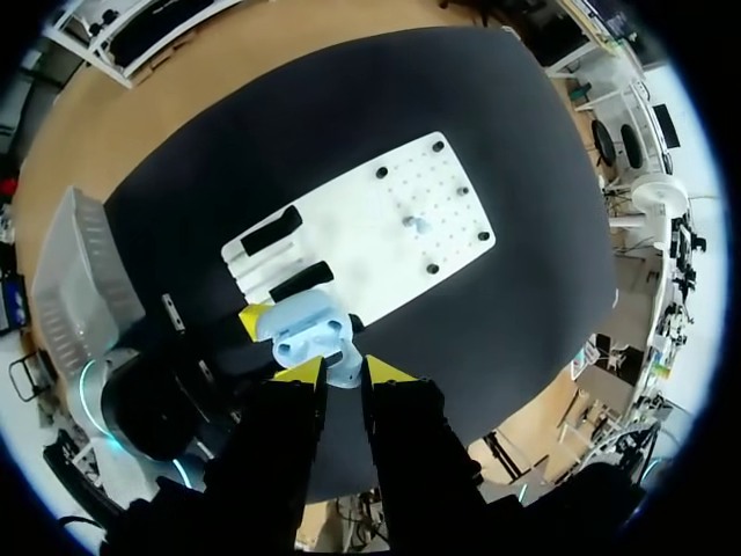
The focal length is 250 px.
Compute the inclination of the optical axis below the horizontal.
78°
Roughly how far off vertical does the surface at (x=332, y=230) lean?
89°
